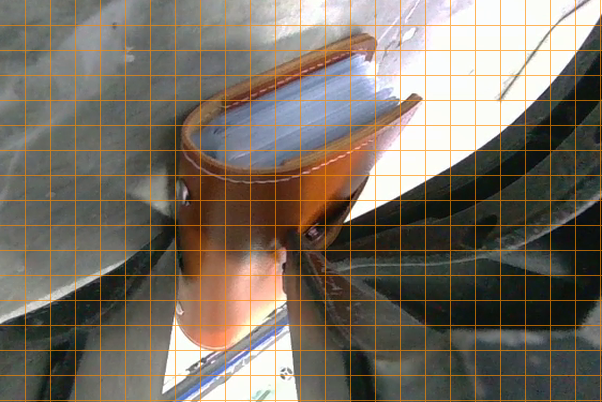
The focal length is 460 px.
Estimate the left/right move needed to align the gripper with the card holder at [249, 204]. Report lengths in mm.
right by 6
